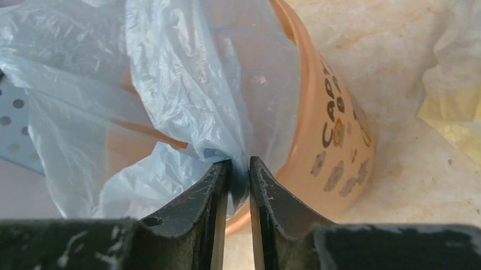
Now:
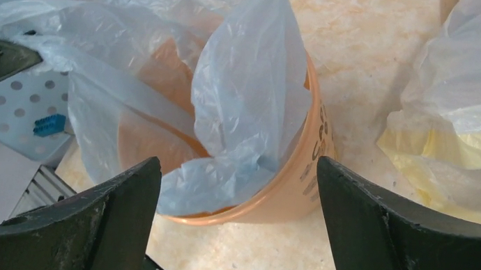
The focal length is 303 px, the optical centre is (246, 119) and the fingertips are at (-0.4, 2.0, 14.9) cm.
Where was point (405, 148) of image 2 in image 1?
[453, 115]
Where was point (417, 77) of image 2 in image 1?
[453, 17]
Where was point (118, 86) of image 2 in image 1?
[78, 94]
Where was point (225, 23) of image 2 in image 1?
out of view
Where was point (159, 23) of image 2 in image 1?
[114, 16]
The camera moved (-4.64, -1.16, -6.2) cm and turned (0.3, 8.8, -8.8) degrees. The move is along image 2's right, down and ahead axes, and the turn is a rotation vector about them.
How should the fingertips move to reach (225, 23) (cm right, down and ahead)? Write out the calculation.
Match in image 1: out of view, so can't triangulate
Depth by eye: about 18.9 cm
Right of the camera = (x - centre x) * depth / focal length = (225 - 246) * 18.9 / 303 = -1.3 cm
Down from the camera = (y - centre y) * depth / focal length = (23 - 119) * 18.9 / 303 = -6.0 cm
From the fingertips = (right, down, depth) - fingertips = (-1.3, -6.0, 18.9) - (-0.4, 2.0, 14.9) = (-0.9, -8.0, 4.0) cm
Between the fingers? no
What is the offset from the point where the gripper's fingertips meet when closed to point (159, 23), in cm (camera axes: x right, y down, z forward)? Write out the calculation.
Match in image 1: (114, 16)
Lens distortion: small
Without the rotation = (114, 16) rotated by (-0.3, -8.8, 8.8) degrees = (74, -15)
Disparity in x = 74 - 159 = -85 px
Pixels from centre = 74 - 246 = -172 px
Depth = (focal length * move right - pixels from centre * move ahead) / disparity = (303 * (-4.64) - (-172) * (-6.2)) / (-85) = (-1405.92 - 1066.4) / (-85) = -2472.32 / (-85) = 29.1 cm
Right of the camera = (x - centre x) * depth / focal length = (159 - 246) * 29.1 / 303 = -8.4 cm
Down from the camera = (y - centre y) * depth / focal length = (23 - 119) * 29.1 / 303 = -9.2 cm
From the fingertips = (right, down, depth) - fingertips = (-8.4, -9.2, 29.1) - (-0.4, 2.0, 14.9) = (-8.0, -11.2, 14.2) cm
Between the fingers? no
